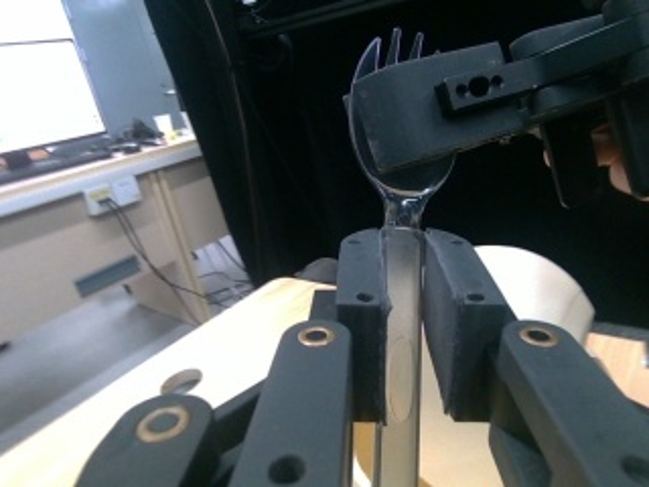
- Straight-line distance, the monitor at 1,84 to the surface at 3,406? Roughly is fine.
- approx. 109cm
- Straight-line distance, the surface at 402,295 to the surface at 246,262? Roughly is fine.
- approx. 155cm
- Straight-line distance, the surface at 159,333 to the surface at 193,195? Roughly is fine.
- approx. 59cm
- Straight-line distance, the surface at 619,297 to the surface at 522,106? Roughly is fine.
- approx. 115cm
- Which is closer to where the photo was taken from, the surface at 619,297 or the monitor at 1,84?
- the surface at 619,297
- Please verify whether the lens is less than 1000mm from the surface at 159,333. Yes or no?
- no
